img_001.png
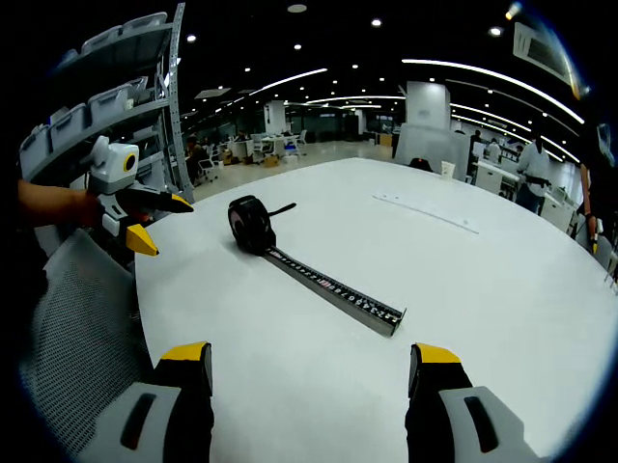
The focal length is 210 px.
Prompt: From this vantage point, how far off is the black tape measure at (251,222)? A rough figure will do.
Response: 30cm

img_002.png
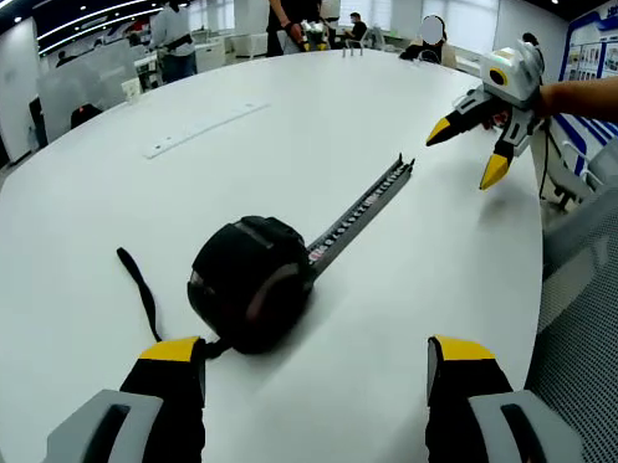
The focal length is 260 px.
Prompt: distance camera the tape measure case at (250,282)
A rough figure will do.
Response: 14cm

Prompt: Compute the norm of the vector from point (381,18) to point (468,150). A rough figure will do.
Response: 595cm

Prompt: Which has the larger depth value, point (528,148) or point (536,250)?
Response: point (528,148)

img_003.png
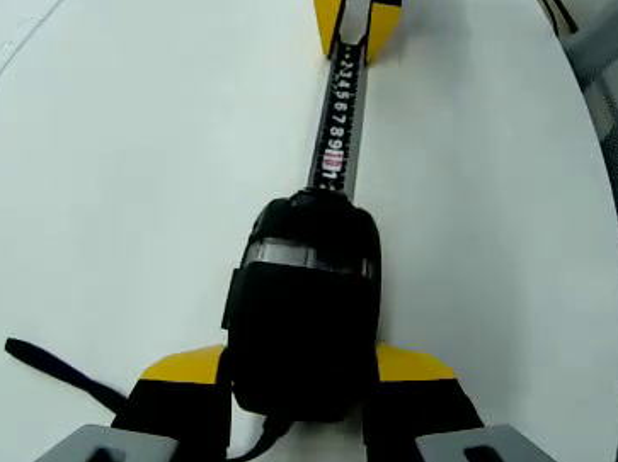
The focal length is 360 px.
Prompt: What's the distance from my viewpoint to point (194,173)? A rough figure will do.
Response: 21cm

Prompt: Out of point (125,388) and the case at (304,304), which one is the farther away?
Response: point (125,388)

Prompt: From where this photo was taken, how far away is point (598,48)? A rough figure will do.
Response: 25cm

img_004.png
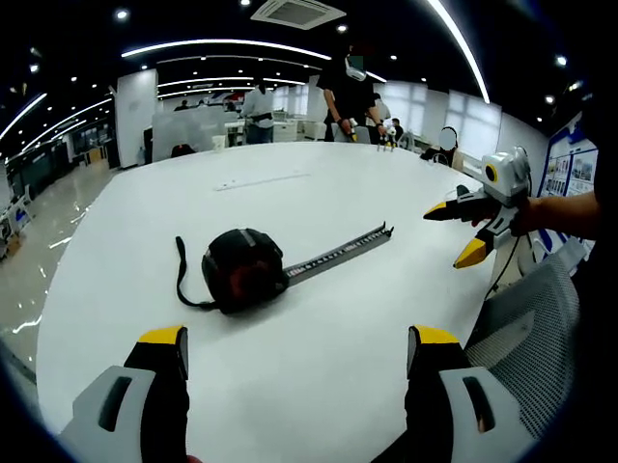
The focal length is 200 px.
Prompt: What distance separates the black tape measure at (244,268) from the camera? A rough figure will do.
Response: 18cm

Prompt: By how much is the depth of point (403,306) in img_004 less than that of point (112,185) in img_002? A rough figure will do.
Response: 10cm

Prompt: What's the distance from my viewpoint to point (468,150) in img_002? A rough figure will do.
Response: 43cm

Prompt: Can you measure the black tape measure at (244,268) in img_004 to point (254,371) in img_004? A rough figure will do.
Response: 10cm

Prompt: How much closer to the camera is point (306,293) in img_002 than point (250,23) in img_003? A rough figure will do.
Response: 6cm

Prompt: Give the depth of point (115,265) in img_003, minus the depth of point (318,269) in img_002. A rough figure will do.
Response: -5cm

